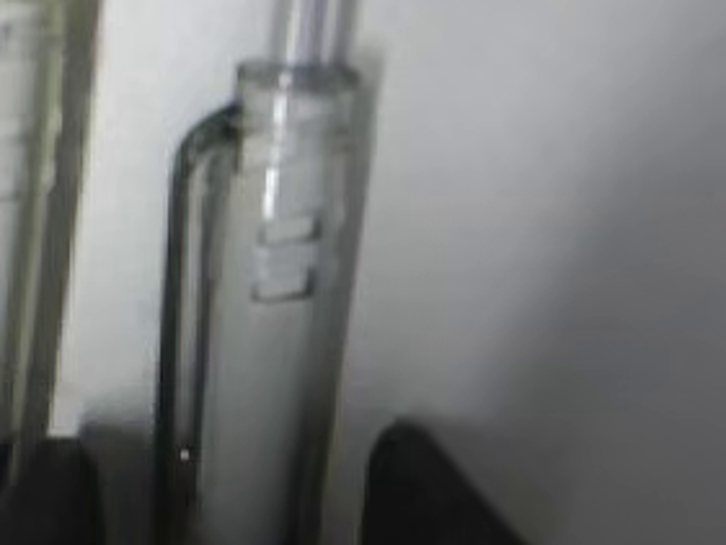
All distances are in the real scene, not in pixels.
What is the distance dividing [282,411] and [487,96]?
29 millimetres

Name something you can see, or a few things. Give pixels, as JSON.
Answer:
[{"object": "clear grey pen", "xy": [251, 479]}]

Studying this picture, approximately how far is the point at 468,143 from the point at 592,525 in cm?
3.3

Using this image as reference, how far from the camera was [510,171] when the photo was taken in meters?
0.10

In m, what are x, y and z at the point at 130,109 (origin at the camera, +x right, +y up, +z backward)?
(-0.018, 0.013, -0.097)

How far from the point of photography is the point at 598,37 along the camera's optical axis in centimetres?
9.2

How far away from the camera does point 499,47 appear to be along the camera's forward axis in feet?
0.30

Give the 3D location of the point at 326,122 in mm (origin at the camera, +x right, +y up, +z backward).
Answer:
(-3, 11, -94)

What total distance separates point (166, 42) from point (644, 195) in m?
0.04

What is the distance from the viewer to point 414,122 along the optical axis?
9.5cm

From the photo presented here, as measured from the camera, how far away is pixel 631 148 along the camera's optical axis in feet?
0.31

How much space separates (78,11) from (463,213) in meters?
0.03

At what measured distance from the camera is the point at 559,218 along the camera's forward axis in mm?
96

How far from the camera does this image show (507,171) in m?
0.10

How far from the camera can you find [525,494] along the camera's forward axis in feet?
0.34
